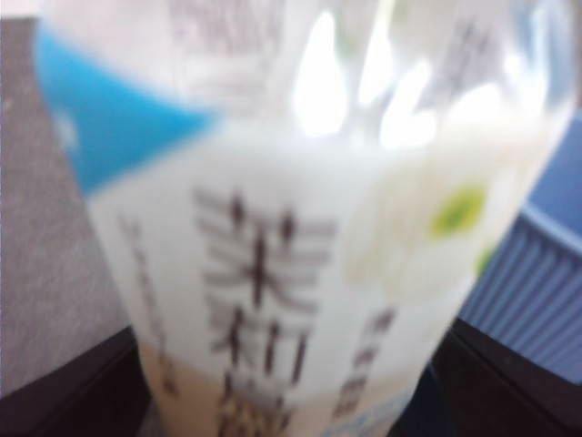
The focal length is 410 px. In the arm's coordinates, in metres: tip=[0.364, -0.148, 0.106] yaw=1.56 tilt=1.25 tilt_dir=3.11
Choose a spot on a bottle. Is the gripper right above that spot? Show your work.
Bottle: pixel (300, 228)
Going straight down, the gripper lands at: (301, 318)
Offset right in the image ~ -0.002 m
Offset up in the image ~ 0.001 m
Image right, in the arm's axes = (cos(yaw), sin(yaw)) = (cos(1.56), sin(1.56)) = (0.011, 1.000)
Image up, in the arm's axes = (-sin(yaw), cos(yaw)) = (-1.000, 0.011)
Move = offset right * image right + offset up * image up = -0.002 * (0.011, 1.000) + 0.001 * (-1.000, 0.011) = (-0.001, -0.002) m
Goal = tip + move = (0.364, -0.148) + (-0.001, -0.002) = (0.363, -0.150) m
Length of the move = sqrt((-0.001)**2 + (-0.002)**2) = 0.002 m
Lined up (within 0.02 m)? 0.002 < 0.02, so yes
